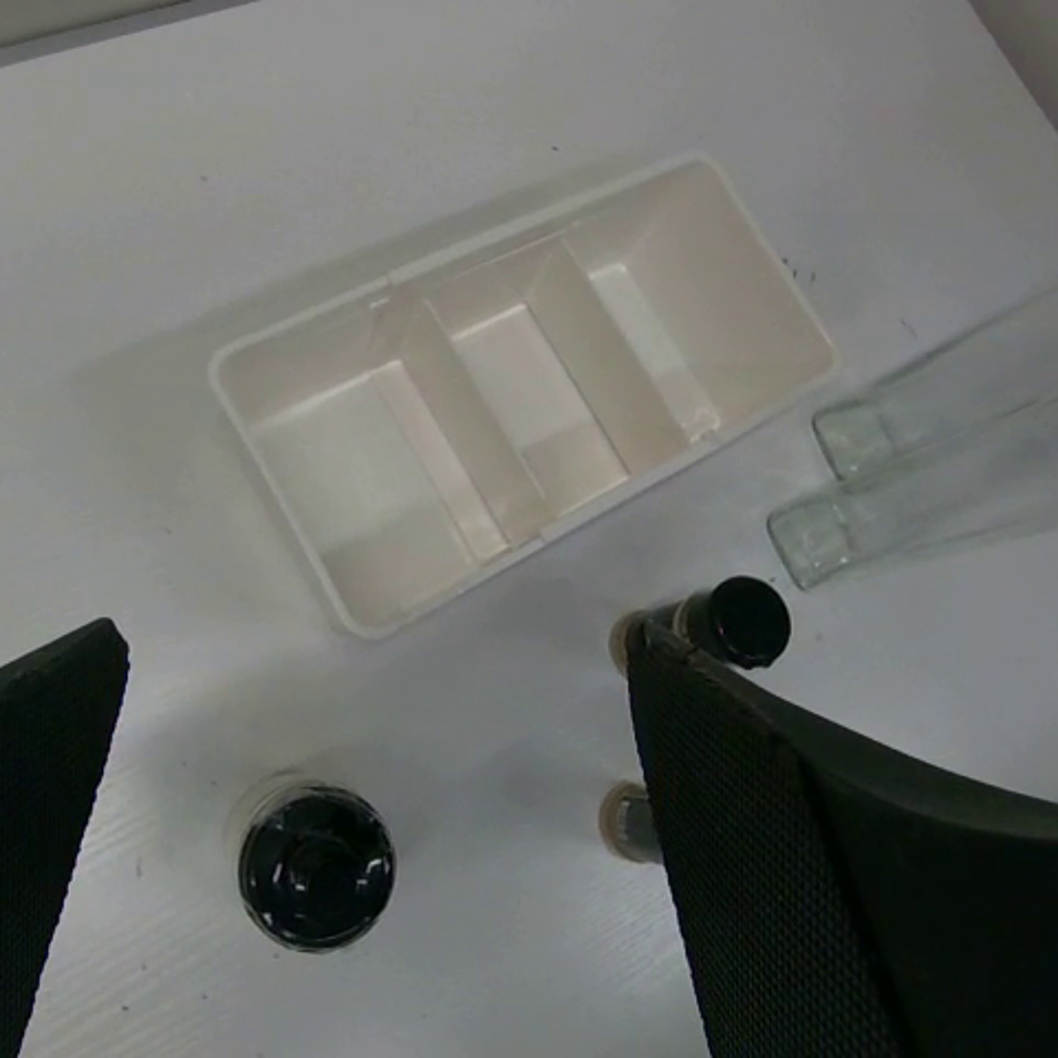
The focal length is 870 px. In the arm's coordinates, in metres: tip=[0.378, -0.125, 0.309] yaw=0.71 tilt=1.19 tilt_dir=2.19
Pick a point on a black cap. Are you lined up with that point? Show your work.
Black cap: pixel (314, 858)
Where the gripper would land if lowered vertically: (266, 741)
Error right in the image ≈ 0.011 m
Error up in the image ≈ -0.047 m
Image right, in the arm's axes = (cos(yaw), sin(yaw)) = (cos(0.71), sin(0.71)) = (0.758, 0.652)
Image up, in the arm's axes = (-sin(yaw), cos(yaw)) = (-0.652, 0.758)
Move = error right × image right + error up × image up = 0.011 × (0.758, 0.652) + (-0.047) × (-0.652, 0.758) = (0.039, -0.028) m
New position = tip + move = (0.378, -0.125) + (0.039, -0.028) = (0.417, -0.153) m
Length of the move = √(0.039² + (-0.028)²) = 0.048 m
Lined up (within 0.02 m)? 0.048 ≥ 0.02, so no
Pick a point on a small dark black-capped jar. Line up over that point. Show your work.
Small dark black-capped jar: pixel (737, 622)
Where the gripper would land if lowered vertically: (266, 741)
Error right in the image ≈ 0.197 m
Error up in the image ≈ 0.048 m
Image right, in the arm's axes = (cos(yaw), sin(yaw)) = (cos(0.71), sin(0.71)) = (0.758, 0.652)
Image up, in the arm's axes = (-sin(yaw), cos(yaw)) = (-0.652, 0.758)
Move = error right × image right + error up × image up = 0.197 × (0.758, 0.652) + 0.048 × (-0.652, 0.758) = (0.118, 0.165) m
New position = tip + move = (0.378, -0.125) + (0.118, 0.165) = (0.496, 0.040) m
Length of the move = √(0.118² + 0.165²) = 0.203 m
Lined up already (within 0.02 m)? 0.203 ≥ 0.02, so no
